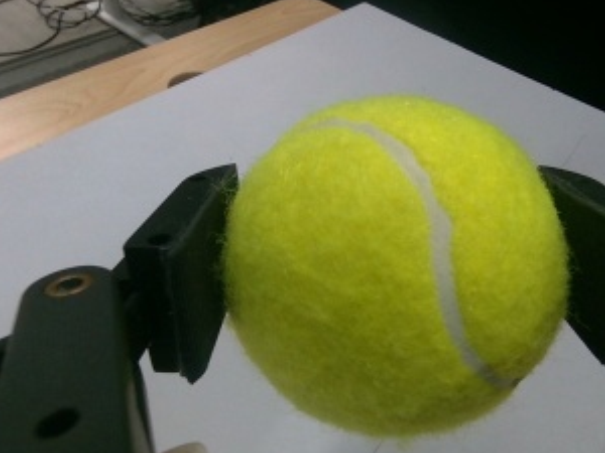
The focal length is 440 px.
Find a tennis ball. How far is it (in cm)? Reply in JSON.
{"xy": [396, 256], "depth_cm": 7.0}
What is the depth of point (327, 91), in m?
0.399
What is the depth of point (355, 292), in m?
0.072
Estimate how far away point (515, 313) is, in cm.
7.5
